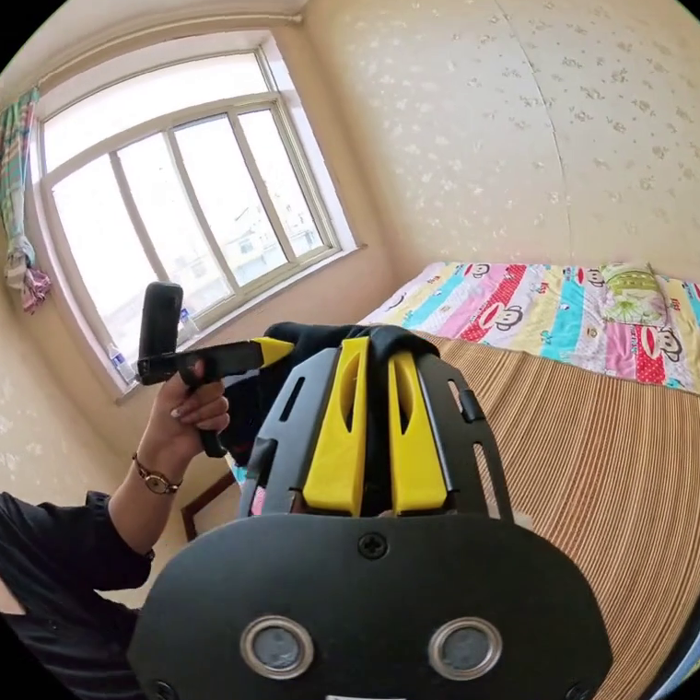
pixel 279,122 to pixel 190,267 straight line (m)	1.33
less depth (pixel 275,218 vs pixel 446,189)	pixel 446,189
pixel 446,189 ↔ pixel 267,265 distance (m)	1.31
nearer item, pixel 285,236 vs pixel 190,267	pixel 190,267
range to pixel 267,265 (m)	1.75
pixel 279,122 range from camera (m)	1.53
camera range to pixel 333,163 (m)	1.64
